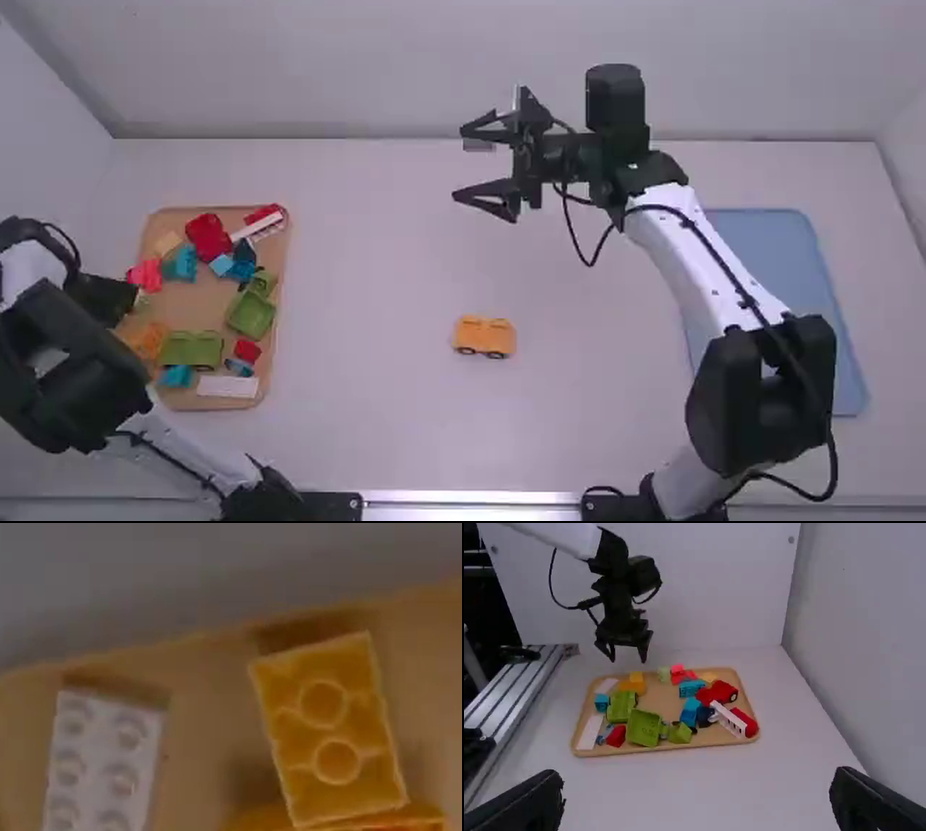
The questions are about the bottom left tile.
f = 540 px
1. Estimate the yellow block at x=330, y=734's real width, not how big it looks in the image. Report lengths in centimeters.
Roughly 3.1 centimeters.
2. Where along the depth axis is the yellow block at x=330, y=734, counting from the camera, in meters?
0.141 meters or so.
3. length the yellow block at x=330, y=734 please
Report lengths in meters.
I'd say 0.047 meters.
